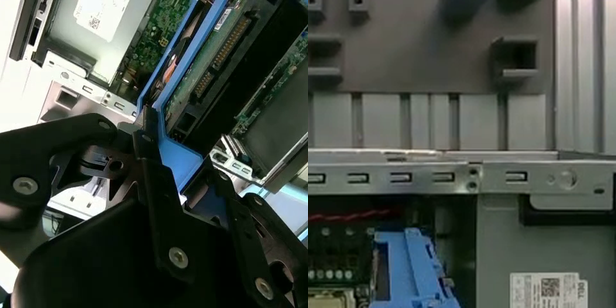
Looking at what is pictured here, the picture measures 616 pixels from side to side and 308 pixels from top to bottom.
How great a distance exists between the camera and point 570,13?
0.471 m

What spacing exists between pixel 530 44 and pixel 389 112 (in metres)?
0.121

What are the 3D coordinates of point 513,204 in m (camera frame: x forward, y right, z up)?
(0.309, 0.027, -0.027)

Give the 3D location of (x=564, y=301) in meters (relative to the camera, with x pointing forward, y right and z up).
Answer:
(0.315, 0.054, -0.080)

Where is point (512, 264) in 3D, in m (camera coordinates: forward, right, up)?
(0.311, 0.026, -0.060)

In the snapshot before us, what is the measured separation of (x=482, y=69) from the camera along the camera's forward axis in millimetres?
456

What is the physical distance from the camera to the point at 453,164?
0.948 ft

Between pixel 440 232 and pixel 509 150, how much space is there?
8.8cm

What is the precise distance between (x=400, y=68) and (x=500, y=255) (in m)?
0.194

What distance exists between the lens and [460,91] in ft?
1.489

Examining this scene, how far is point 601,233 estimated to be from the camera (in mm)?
316

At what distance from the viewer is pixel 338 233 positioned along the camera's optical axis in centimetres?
43.4

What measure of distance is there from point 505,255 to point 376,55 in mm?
206

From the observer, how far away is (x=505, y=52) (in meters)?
0.439

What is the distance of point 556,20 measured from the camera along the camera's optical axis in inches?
18.43

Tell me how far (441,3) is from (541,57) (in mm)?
93

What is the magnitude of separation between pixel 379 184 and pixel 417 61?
0.606ft

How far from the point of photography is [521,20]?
0.459m
